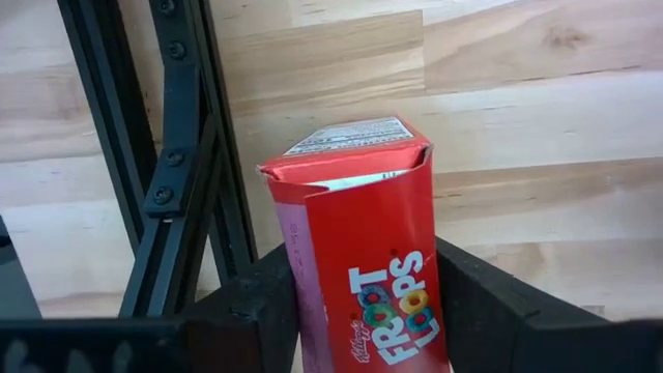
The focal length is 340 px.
[request] What is the depth value of pixel (221, 166)?
[reply] It's roughly 0.182 meters from the lens.
[request] Say whether pixel (486, 298) sits closer to the lens than pixel (538, 83) does. Return a boolean.
[reply] true
[request] Say the depth of pixel (0, 258).
[reply] 0.265 meters or so.
[request] Please determine whether pixel (466, 350) is closer to the camera than pixel (313, 44). Return a boolean.
[reply] true
[request] Depth estimate for pixel (512, 163), please.
[reply] Somewhere near 0.187 meters.
